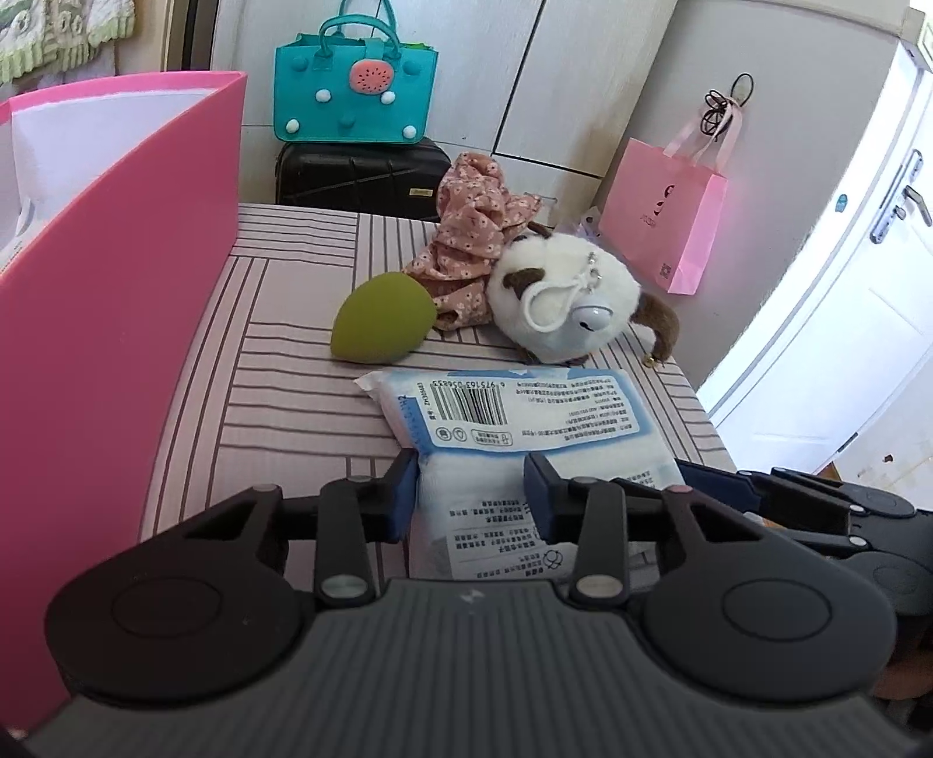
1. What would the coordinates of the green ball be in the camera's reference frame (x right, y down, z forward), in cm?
[-3.8, -1.9, 19.6]
